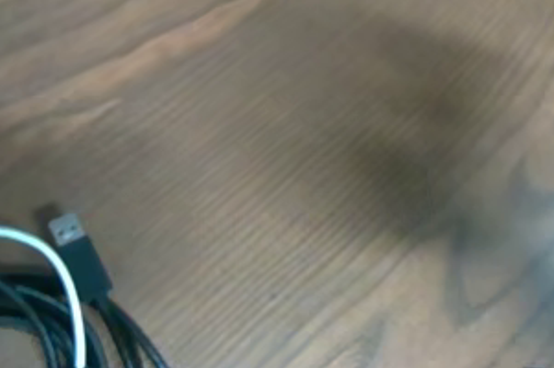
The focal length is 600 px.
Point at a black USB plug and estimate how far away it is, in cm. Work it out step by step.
Pixel: (74, 243)
Edges: (59, 216), (100, 298)
Apparent size = √((100 - 59)² + (298 - 216)²) = 92 px
Real size ≈ 4.2 cm
Distance = focal length × real size / apparent size = 600 × 4.2 / 92 = 27.4 cm
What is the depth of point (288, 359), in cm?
30.2
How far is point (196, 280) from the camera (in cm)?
29.8
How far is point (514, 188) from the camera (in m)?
0.39
